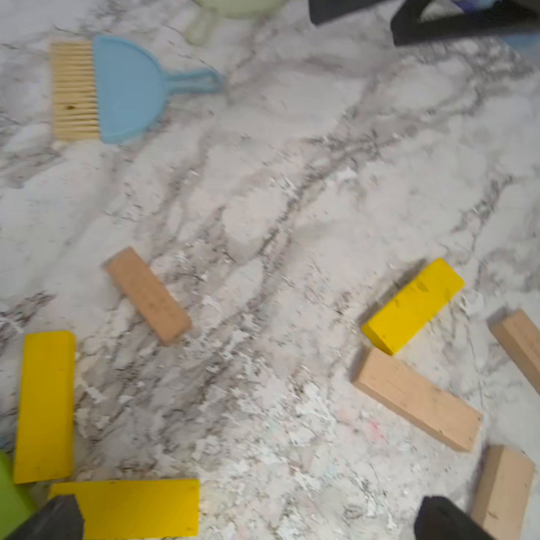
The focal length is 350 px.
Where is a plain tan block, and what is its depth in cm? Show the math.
Location: (390, 382)
Edges: (361, 365), (476, 436)
Apparent size = sqrt((476 - 361)**2 + (436 - 365)**2) = 135 px
Actual size ~ 9.2 cm
Distance from the camera = focal length * actual size / apparent size = 350 * 9.2 / 135 = 23.9 cm
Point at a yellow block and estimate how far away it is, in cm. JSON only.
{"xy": [127, 510], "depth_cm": 21.5}
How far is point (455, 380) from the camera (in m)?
0.276
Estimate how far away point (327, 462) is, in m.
0.248
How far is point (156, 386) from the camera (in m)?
0.255
